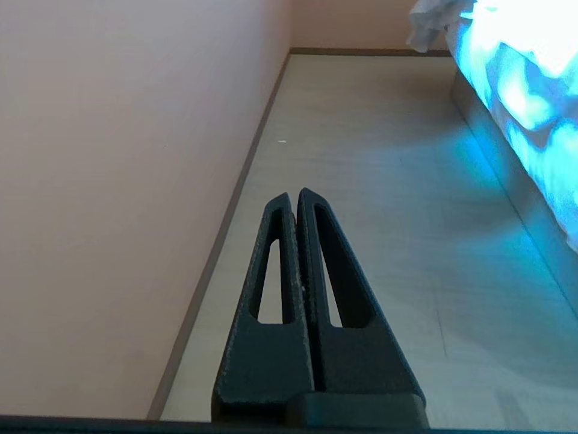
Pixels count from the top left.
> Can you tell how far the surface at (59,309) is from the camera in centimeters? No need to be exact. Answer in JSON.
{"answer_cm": 43}
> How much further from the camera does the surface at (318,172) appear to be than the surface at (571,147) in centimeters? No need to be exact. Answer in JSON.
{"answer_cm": 75}
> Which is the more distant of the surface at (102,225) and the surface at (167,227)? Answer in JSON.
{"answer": "surface at (167,227)"}
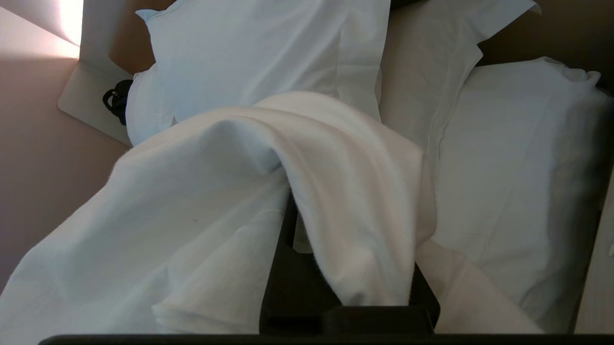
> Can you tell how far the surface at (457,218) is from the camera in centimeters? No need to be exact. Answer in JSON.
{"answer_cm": 40}
